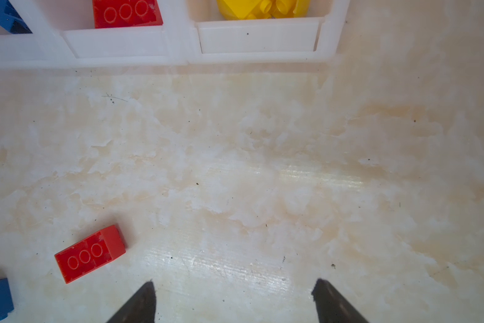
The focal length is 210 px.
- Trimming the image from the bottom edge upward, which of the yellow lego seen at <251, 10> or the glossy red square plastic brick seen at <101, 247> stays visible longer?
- the yellow lego
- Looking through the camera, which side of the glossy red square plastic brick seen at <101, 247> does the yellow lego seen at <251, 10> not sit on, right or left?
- left
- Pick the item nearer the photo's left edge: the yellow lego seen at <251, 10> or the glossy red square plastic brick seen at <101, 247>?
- the glossy red square plastic brick
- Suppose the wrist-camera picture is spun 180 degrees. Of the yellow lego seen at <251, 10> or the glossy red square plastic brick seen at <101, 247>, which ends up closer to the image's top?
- the glossy red square plastic brick
